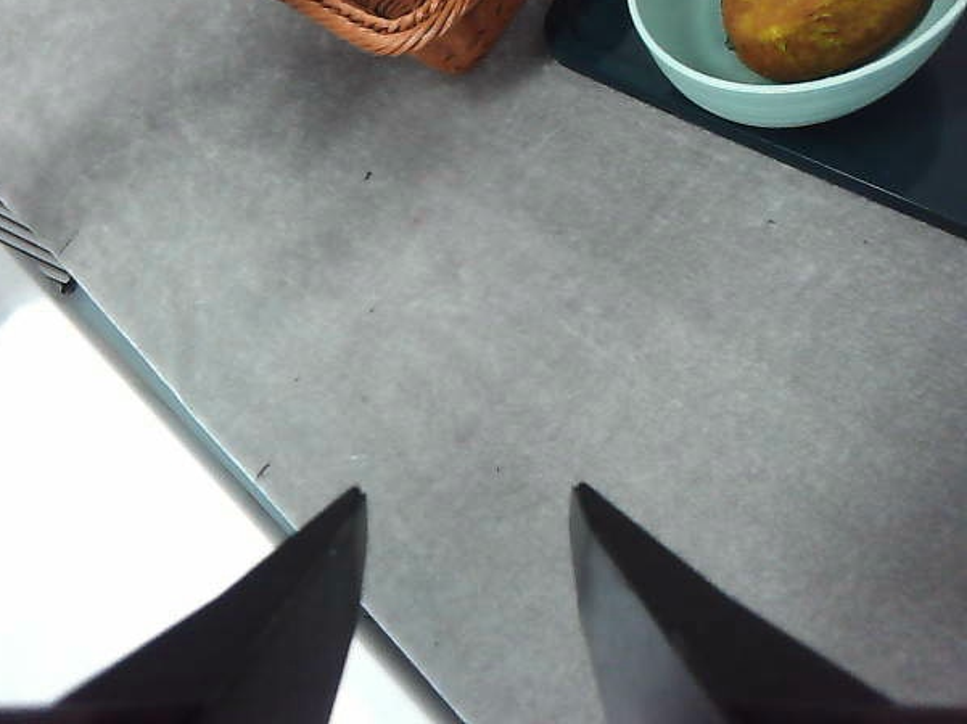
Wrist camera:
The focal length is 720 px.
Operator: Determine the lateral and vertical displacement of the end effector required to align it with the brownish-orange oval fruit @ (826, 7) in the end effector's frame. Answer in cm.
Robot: It's 12.9 cm right and 8.8 cm up in the gripper's frame.
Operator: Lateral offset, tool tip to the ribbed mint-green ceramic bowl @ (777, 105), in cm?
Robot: Just about 11.0 cm right.
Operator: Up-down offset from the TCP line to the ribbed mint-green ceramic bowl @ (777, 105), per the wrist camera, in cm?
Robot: Estimate: 5.5 cm up.
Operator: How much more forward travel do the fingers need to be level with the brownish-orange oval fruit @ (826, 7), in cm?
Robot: I'd say 18.2 cm.
